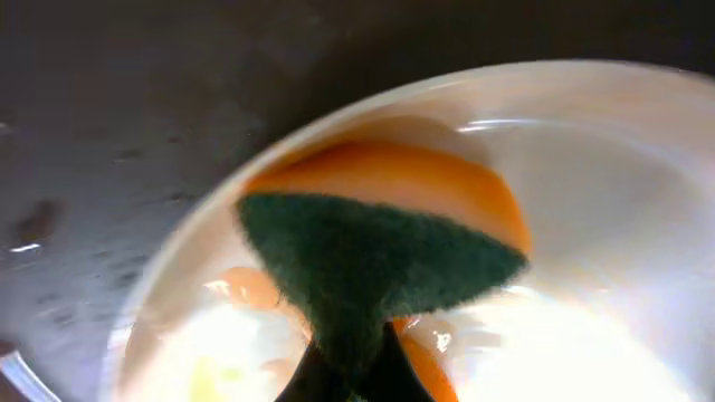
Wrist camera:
Q1. Of the surface at (x=378, y=356) and the surface at (x=483, y=343), which lies nearer to the camera? Reply in plain English.
A1. It's the surface at (x=378, y=356).

Q2. How far apart, point to point, are the surface at (x=664, y=128) and the surface at (x=67, y=36)? Reply in plain English.
A2. Best guess: 13.5 centimetres.

Q3. Distance of the surface at (x=148, y=379) from camera < 6 centimetres? Yes or no?
A3. no

Q4. For this image, determine the depth of the surface at (x=67, y=36). Reply in plain English.
A4. 7.3 centimetres, roughly.

Q5. How far from the camera would you say the surface at (x=27, y=259) is? Reply in plain English.
A5. 8.9 centimetres from the camera.

Q6. What distance separates the surface at (x=533, y=287) from the camera? Reply in plain English.
A6. Estimated at 10.0 centimetres.

Q7. Along the viewing direction, how far away is the surface at (x=664, y=128)? Reply in plain English.
A7. Roughly 8.7 centimetres from the viewpoint.

